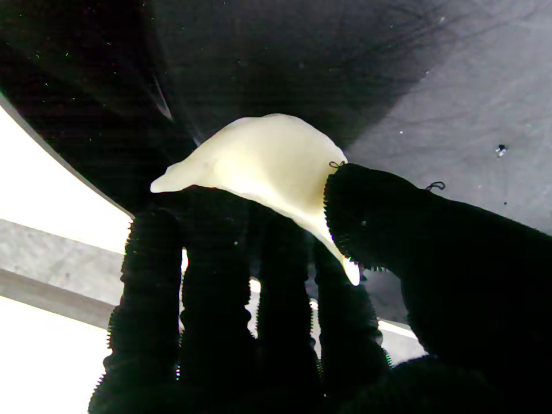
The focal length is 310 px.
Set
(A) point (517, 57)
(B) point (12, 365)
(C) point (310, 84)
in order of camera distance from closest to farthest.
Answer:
1. (A) point (517, 57)
2. (C) point (310, 84)
3. (B) point (12, 365)

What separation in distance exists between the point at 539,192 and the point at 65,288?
0.38 meters

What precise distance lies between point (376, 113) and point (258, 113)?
3.3 centimetres

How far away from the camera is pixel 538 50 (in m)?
0.06

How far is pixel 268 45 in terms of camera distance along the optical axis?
0.07 m

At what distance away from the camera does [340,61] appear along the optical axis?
0.07 meters

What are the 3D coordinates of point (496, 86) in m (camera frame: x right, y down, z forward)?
(0.049, -0.027, 0.067)

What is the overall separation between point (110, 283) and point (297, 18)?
1.139 ft

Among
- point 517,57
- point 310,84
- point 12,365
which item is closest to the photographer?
point 517,57

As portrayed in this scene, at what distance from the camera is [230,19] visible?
0.07 m

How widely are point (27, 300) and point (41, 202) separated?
0.404 feet

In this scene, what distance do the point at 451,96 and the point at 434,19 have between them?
20 mm

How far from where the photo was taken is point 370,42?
67 millimetres

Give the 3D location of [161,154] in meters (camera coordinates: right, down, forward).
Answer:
(-0.036, -0.017, 0.102)

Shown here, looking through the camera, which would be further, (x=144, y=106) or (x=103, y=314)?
(x=103, y=314)

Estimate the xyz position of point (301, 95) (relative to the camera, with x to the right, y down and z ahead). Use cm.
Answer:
(0.7, -3.0, 8.5)

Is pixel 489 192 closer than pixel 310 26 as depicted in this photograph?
No

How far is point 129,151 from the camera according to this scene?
93 mm

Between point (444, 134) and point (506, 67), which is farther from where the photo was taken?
point (444, 134)

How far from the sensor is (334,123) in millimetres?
90

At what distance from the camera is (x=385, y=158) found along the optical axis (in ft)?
0.32

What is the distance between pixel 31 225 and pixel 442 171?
39.6 centimetres

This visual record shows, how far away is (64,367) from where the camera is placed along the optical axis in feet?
0.97
